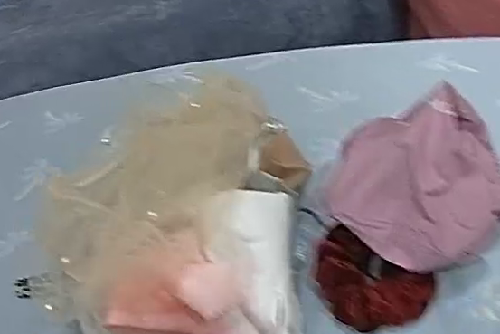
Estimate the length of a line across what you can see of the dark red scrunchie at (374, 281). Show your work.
Real size ≈ 6.7 cm
Opposite edges: (313, 260), (420, 316)
Size in the image = √((420 - 313)² + (316 - 260)²) = 121 px
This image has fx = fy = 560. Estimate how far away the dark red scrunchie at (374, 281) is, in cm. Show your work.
Distance from the camera = focal length · real size / size in the image = 560 · 6.7 / 121 = 31.0 cm
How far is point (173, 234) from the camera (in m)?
0.27
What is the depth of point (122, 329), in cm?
24.8
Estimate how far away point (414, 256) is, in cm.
28.3
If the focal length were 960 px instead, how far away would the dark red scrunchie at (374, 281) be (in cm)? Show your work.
Distance from the camera = focal length · real size / size in the image = 960 · 6.7 / 121 = 53.2 cm
